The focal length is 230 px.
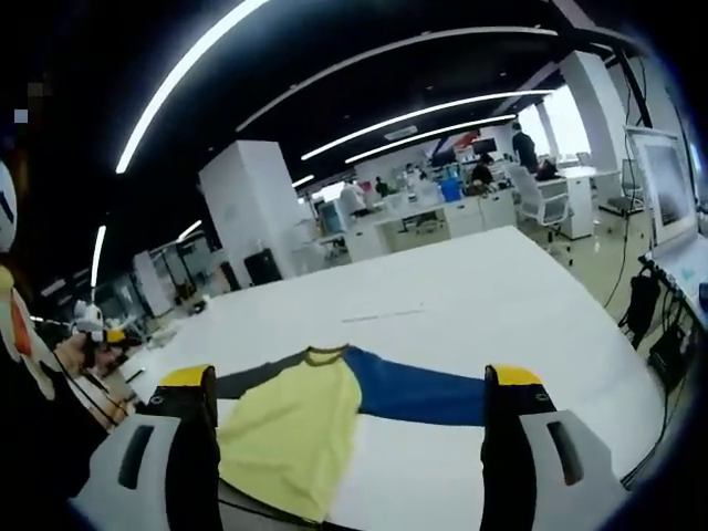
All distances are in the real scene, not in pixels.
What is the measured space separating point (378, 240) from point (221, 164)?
8.405ft

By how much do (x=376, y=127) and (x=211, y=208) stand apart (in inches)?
146.45

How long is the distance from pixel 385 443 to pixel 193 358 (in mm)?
926

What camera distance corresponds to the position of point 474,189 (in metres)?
2.169

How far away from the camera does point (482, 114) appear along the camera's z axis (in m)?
4.177

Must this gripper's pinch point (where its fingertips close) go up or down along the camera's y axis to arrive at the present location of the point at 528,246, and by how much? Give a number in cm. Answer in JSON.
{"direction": "up", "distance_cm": 13.3}

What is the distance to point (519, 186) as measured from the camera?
176.3 centimetres

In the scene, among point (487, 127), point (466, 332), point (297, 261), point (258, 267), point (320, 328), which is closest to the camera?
point (466, 332)

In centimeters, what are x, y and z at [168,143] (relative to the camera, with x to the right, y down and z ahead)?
(-240.8, -164.4, 210.1)

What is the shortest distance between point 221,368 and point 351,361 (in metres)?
0.493

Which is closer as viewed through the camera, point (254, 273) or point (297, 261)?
point (254, 273)

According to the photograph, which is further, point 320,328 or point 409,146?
point 409,146

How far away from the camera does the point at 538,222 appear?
1556 mm

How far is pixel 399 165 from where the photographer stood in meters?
5.586

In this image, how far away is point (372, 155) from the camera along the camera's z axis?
5.689 metres

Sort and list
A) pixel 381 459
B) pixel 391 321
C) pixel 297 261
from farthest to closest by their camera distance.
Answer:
pixel 297 261 > pixel 391 321 > pixel 381 459

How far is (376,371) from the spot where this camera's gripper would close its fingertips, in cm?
38.8

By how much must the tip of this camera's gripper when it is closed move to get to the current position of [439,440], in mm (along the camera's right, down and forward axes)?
(126, 210, 135)

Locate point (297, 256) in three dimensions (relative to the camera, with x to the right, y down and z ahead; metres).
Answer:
(-0.774, -0.152, 3.421)

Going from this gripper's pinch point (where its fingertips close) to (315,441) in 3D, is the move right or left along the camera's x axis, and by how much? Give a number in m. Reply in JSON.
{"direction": "left", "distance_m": 0.071}

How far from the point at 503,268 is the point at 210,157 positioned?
410.8cm

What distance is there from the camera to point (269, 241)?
3.071m

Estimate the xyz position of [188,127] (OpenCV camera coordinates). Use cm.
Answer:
(-204.0, -176.2, 206.3)

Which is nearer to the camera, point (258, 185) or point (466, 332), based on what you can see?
point (466, 332)

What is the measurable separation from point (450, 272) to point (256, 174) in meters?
3.072

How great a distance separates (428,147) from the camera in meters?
5.235

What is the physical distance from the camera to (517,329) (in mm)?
403
